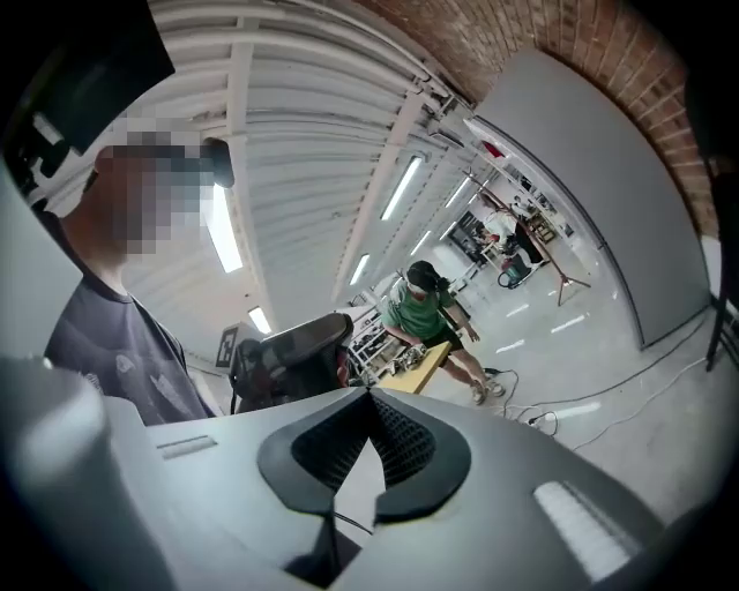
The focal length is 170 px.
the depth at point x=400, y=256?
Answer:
Looking through the camera, point x=400, y=256 is about 480.3 centimetres away.
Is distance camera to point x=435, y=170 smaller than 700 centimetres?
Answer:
Yes
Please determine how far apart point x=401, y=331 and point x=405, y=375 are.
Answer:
As the crow flies, point x=401, y=331 to point x=405, y=375 is 32.5 centimetres.
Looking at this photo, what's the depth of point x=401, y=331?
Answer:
In this image, the depth of point x=401, y=331 is roughly 128.9 centimetres.
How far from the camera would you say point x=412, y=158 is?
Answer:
From the viewpoint of this photo, point x=412, y=158 is 203.2 centimetres away.
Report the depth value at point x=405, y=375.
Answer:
Point x=405, y=375 lies at roughly 110.0 centimetres from the camera.
